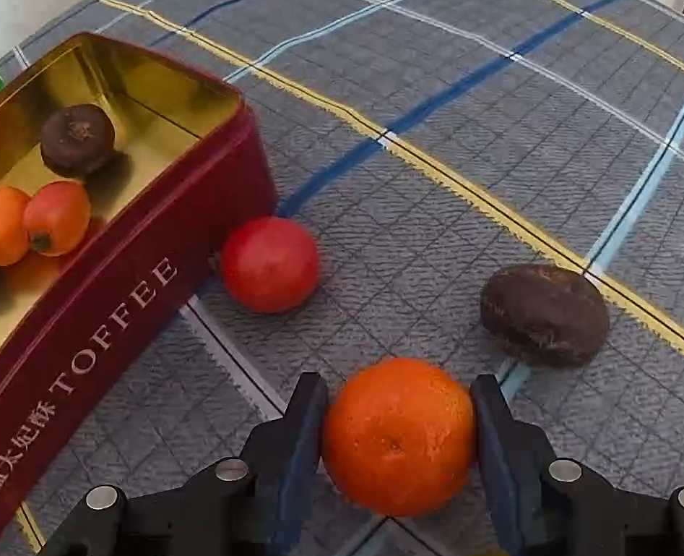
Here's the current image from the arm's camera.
Input: Which one is more distant from the lens: pixel (136, 30) or pixel (490, 137)?
(A) pixel (490, 137)
(B) pixel (136, 30)
Output: B
Input: How far is pixel (279, 239) from me, looking through this camera?
(A) 4cm
(B) 26cm
(C) 14cm
(D) 7cm
Output: C
Input: Would you say pixel (523, 129) lies more than 40cm from where the camera is?
(A) Yes
(B) No
Output: B
Input: How far away does pixel (604, 439) sit from the point where this was shot?
(A) 23cm
(B) 11cm
(C) 89cm
(D) 45cm
Output: B
Input: Depth to pixel (235, 46), please.
(A) 38cm
(B) 25cm
Output: B
